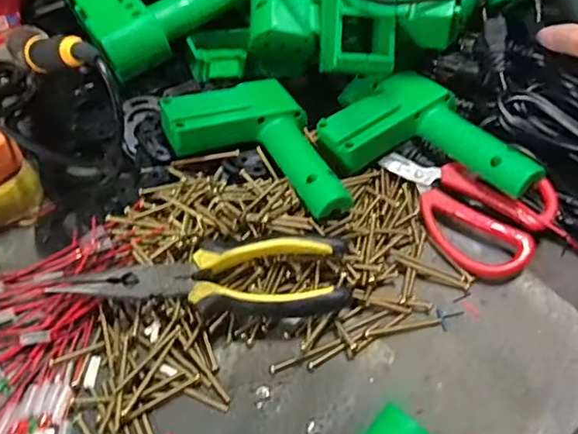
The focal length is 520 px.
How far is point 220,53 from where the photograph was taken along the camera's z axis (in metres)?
0.481

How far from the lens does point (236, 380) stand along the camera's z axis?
0.336m

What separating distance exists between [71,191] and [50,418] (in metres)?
0.175

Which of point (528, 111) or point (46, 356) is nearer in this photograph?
point (46, 356)

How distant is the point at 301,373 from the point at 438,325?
4.02 inches

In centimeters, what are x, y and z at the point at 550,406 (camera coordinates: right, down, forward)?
(16.4, 11.9, 32.8)

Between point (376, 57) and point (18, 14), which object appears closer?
point (376, 57)

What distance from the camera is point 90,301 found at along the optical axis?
0.357 metres

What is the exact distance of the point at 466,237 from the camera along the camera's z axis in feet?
1.291

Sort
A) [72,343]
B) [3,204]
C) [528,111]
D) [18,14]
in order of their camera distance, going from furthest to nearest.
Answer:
[18,14] → [528,111] → [3,204] → [72,343]

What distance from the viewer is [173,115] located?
1.313ft

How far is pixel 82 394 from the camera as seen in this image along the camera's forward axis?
13.11 inches

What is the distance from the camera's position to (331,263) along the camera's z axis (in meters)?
0.365

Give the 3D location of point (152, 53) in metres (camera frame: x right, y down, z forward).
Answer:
(-0.118, -0.141, 0.440)

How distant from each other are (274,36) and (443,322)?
0.876ft

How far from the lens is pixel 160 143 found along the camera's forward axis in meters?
0.423

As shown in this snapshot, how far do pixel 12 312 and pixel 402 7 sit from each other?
36.4cm

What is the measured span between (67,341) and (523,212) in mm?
330

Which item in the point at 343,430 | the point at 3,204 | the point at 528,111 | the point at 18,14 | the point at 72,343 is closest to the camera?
the point at 343,430

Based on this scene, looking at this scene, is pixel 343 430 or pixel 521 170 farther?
pixel 521 170

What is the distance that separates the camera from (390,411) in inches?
10.82

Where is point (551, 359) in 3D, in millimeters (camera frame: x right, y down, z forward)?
(174, 95, 345)

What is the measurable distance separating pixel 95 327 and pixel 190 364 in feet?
0.240
